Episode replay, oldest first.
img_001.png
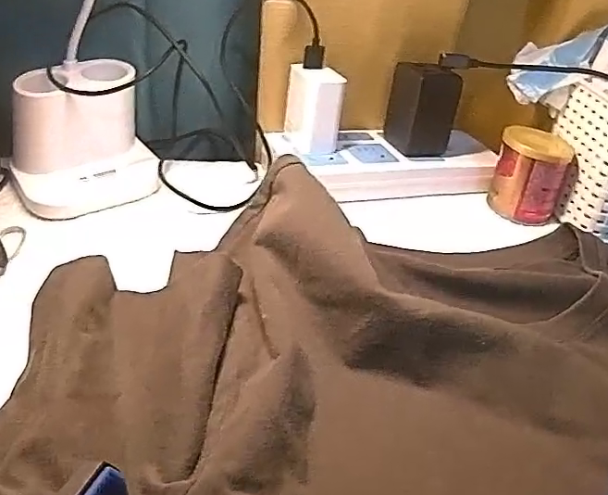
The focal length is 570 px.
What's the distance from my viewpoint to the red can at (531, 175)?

38.6 centimeters

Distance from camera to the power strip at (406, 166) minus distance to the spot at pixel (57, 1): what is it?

7.3 centimeters

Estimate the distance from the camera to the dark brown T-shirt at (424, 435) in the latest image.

23.2 centimeters

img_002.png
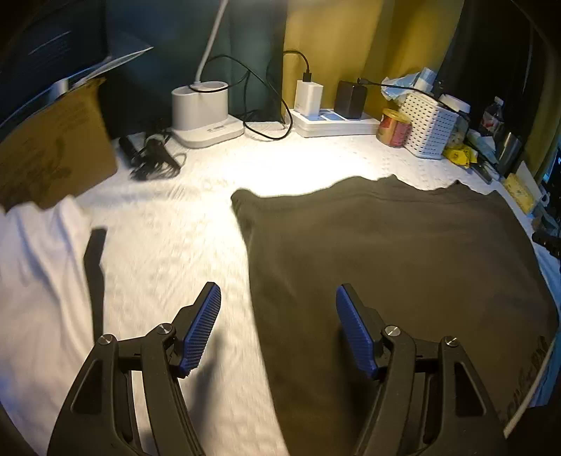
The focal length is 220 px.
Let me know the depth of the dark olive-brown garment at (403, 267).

16.7 centimeters

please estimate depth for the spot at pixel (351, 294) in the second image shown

9.8 centimeters

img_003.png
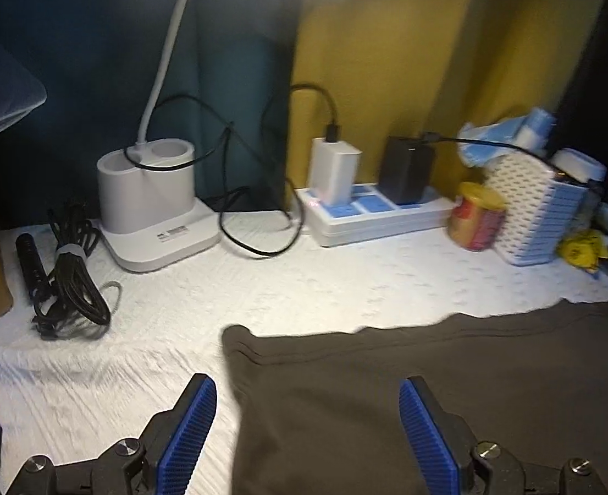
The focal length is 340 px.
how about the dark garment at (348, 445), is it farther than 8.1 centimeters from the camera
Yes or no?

Yes

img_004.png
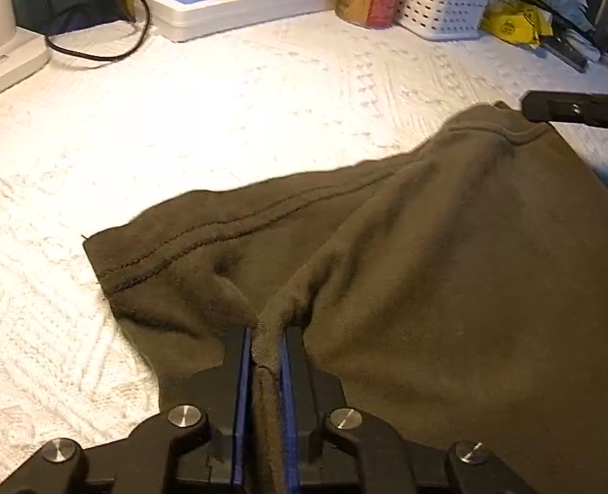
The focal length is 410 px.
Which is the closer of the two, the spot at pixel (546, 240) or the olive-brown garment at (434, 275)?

The olive-brown garment at (434, 275)

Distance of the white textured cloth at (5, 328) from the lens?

11.0 centimeters

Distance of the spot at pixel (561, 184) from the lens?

19.8 centimeters

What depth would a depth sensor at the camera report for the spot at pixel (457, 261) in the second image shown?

17.6 centimeters

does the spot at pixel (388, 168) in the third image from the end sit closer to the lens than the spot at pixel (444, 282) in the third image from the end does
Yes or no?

No

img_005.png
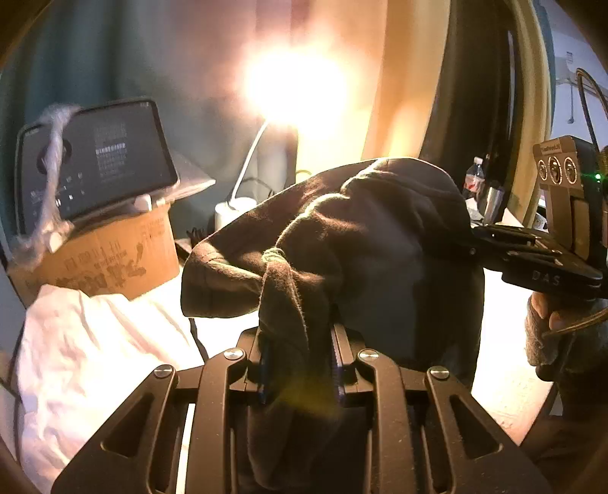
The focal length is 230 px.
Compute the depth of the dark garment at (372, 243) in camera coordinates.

12.1 centimeters

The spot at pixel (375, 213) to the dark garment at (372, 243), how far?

2.0 centimeters

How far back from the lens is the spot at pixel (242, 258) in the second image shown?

16.2 centimeters

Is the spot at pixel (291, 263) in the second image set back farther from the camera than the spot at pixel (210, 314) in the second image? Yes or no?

Yes

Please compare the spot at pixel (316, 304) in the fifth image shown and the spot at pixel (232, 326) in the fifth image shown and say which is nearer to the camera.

The spot at pixel (316, 304) in the fifth image shown

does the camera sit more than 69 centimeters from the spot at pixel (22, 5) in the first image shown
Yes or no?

No

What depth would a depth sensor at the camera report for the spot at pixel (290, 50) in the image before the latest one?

26.3 centimeters

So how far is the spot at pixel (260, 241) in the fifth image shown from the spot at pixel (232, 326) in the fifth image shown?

18.9 centimeters

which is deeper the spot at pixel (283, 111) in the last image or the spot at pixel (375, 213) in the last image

The spot at pixel (283, 111) in the last image

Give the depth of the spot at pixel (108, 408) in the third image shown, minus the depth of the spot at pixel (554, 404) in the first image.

-9.5 centimeters

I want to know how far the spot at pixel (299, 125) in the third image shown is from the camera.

30.1 centimeters

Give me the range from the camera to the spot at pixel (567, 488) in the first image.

21.1 centimeters

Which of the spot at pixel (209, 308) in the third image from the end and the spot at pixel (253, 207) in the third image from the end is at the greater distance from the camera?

The spot at pixel (253, 207) in the third image from the end

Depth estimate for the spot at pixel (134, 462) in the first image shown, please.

19.7 centimeters

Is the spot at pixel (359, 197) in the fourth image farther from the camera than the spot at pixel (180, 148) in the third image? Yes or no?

No

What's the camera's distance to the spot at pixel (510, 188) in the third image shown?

32.3 centimeters

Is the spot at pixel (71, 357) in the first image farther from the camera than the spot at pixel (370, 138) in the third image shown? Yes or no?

No

